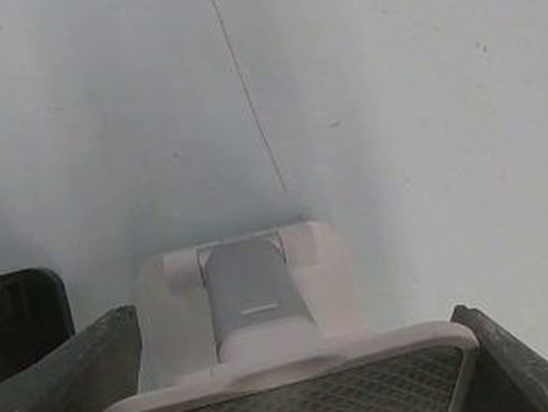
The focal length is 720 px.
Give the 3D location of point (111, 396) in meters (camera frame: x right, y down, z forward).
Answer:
(-0.028, 0.033, 0.123)

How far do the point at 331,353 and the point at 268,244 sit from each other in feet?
0.35

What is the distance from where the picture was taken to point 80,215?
23.7 centimetres

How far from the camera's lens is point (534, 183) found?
9.34 inches

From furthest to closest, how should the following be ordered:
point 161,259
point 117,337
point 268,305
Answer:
point 161,259
point 268,305
point 117,337

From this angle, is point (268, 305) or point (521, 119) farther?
point (521, 119)

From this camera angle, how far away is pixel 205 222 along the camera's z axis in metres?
0.24

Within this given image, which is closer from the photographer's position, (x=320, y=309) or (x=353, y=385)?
(x=353, y=385)

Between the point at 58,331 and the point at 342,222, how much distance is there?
3.80 inches

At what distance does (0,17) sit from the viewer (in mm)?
242

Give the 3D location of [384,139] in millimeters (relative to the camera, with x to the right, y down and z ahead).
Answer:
(37, -22, 238)

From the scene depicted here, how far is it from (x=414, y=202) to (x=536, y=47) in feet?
0.22

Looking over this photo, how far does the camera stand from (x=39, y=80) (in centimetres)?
24.0

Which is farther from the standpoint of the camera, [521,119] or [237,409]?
[521,119]

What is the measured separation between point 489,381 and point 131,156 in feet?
0.51

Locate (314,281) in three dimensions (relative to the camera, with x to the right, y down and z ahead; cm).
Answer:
(1.3, 2.4, 23.2)

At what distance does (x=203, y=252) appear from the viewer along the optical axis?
0.22 m

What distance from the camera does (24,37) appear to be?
241 mm

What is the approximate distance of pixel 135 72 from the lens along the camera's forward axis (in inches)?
9.47

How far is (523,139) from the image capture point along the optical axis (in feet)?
0.78

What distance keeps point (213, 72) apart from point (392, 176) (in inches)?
2.68

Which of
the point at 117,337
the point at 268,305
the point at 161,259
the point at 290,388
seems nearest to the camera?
the point at 290,388

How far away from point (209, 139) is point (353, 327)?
77 millimetres
